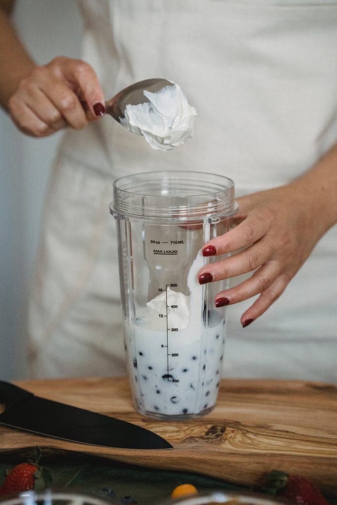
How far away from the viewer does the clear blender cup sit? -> 0.627 meters
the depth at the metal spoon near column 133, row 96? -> 0.635 meters
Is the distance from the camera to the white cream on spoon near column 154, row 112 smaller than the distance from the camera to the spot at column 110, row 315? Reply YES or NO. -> YES
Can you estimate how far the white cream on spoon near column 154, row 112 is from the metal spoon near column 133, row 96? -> 0.023 meters
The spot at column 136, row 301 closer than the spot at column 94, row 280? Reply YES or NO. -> YES
